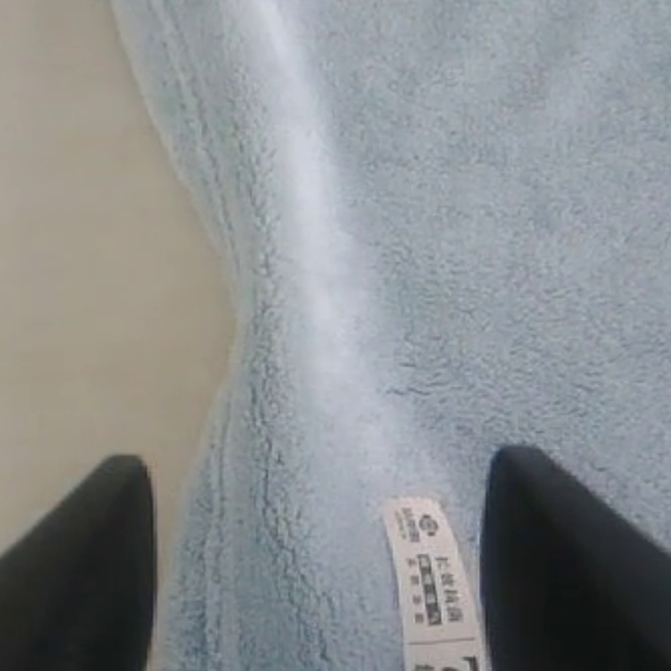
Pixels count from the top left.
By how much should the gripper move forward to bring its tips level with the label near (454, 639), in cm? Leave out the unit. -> 11.6
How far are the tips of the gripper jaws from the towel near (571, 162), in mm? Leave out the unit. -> 205
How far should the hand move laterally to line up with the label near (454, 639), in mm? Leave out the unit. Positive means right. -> 34
